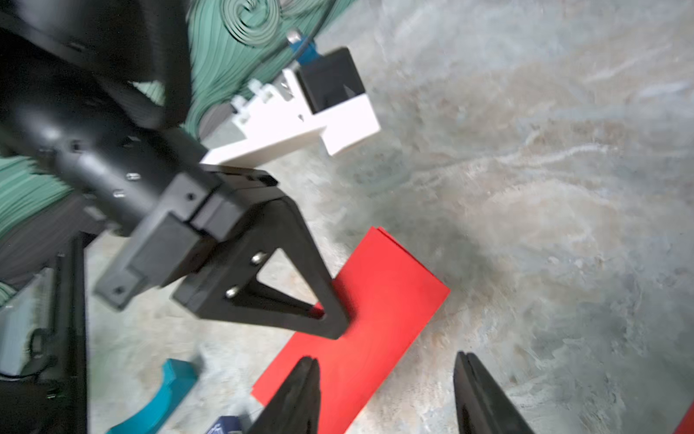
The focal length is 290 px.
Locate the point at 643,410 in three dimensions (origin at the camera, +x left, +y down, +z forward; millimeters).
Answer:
(-161, 99, 143)

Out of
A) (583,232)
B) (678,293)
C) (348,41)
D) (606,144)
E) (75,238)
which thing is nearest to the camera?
(678,293)

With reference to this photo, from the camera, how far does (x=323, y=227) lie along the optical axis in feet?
1.025

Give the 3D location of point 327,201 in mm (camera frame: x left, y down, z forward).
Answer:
(20, -16, 329)

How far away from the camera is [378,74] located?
1.340 ft

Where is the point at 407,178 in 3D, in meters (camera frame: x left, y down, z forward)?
(-0.063, -0.037, 0.292)

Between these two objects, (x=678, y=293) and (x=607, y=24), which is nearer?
(x=678, y=293)

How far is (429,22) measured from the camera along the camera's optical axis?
16.34 inches

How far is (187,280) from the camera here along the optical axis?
152mm

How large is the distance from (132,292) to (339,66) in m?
0.135

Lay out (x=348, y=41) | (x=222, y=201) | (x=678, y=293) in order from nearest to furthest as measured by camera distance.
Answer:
(x=222, y=201), (x=678, y=293), (x=348, y=41)

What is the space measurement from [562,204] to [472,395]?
0.640 ft

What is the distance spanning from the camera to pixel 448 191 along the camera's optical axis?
0.862ft

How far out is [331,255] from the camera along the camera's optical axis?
0.290 m

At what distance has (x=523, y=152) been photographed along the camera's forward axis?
0.808 feet

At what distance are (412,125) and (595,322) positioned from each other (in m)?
0.240

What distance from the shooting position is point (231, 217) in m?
0.135

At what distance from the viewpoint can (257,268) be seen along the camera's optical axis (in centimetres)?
16.3

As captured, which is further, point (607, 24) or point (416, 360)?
point (607, 24)

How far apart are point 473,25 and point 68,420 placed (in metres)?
0.620

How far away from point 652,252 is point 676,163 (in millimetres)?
72

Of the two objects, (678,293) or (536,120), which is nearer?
(678,293)

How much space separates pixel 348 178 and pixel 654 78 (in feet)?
0.972
